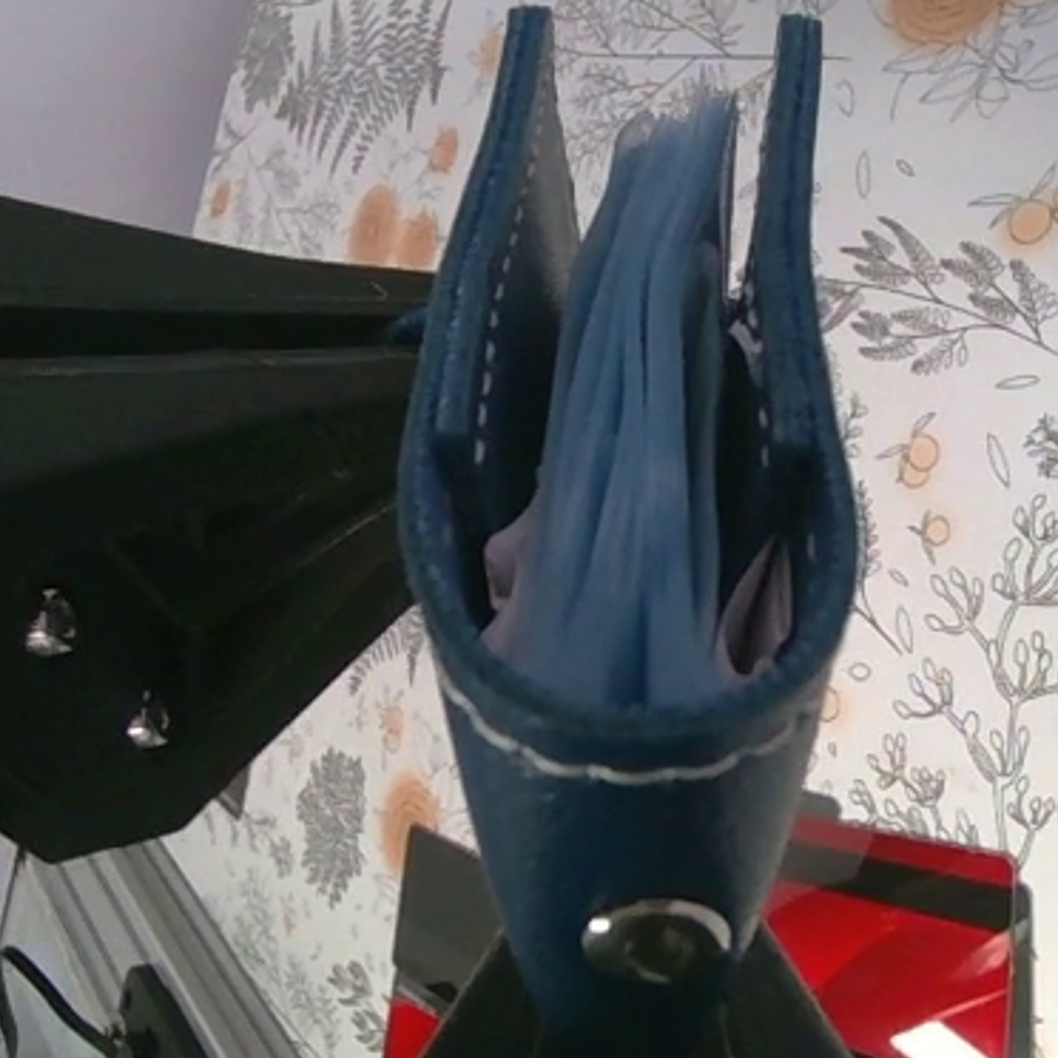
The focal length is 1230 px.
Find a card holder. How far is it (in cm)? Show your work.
Position in the image: (629, 661)
Edge pixels: (405, 540), (857, 540)
Size in pixels = 857 − 405 = 452 px
Physical size ≈ 2.1 cm
Distance = focal length × physical size / size in pixels = 1230 × 2.1 / 452 = 5.7 cm
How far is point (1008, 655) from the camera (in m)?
0.282
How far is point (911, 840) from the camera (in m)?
0.295
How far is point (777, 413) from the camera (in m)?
0.062
